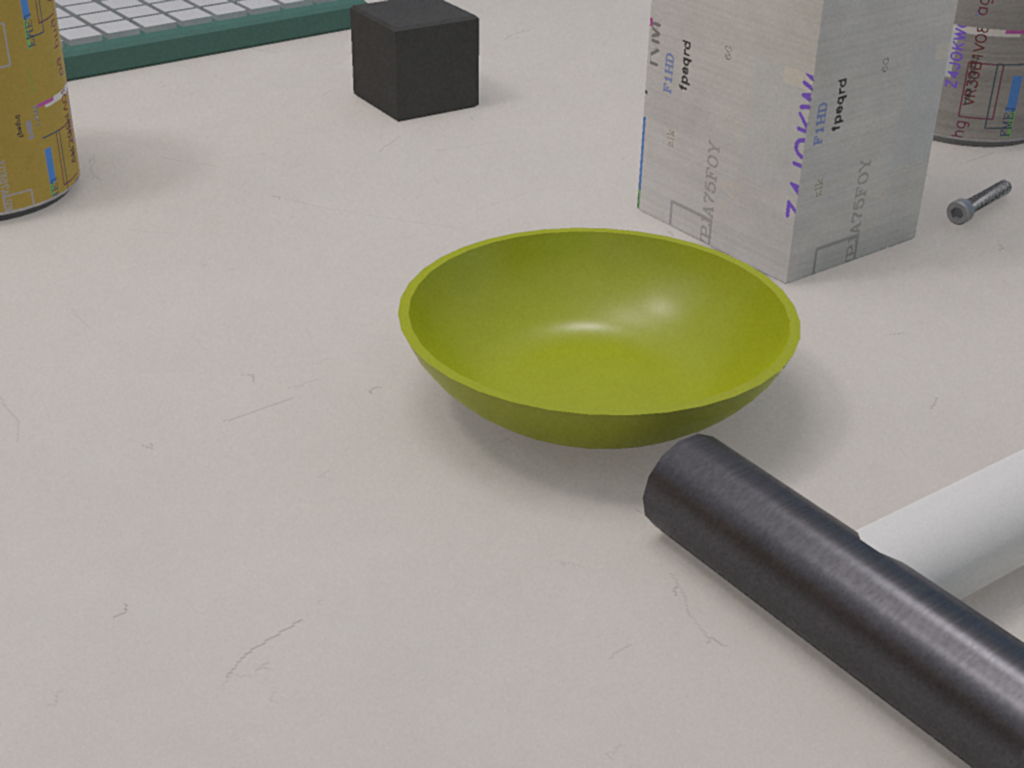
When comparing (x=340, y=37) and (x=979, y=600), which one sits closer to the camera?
(x=979, y=600)

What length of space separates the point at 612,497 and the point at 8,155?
26.9cm

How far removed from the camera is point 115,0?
704 millimetres

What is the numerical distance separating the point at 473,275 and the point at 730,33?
12.3cm

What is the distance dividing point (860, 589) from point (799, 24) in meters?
0.21

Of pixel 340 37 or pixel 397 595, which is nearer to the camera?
pixel 397 595

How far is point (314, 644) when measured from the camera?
313 millimetres

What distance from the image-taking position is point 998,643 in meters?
0.28

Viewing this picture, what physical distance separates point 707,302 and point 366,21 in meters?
0.26

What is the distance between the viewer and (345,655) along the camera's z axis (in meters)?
0.31

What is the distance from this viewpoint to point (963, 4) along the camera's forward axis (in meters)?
0.56

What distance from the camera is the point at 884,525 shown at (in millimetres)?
314

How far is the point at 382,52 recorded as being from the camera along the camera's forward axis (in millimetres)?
600

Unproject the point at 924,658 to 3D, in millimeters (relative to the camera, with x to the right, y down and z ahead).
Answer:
(84, 56, 281)

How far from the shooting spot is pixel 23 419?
1.287 ft

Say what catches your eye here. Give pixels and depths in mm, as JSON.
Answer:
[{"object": "block", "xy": [415, 57], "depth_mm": 596}]

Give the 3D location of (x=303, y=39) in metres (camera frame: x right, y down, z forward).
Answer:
(-0.107, -0.177, 0.710)

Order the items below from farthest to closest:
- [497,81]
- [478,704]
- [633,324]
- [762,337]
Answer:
[497,81] → [633,324] → [762,337] → [478,704]
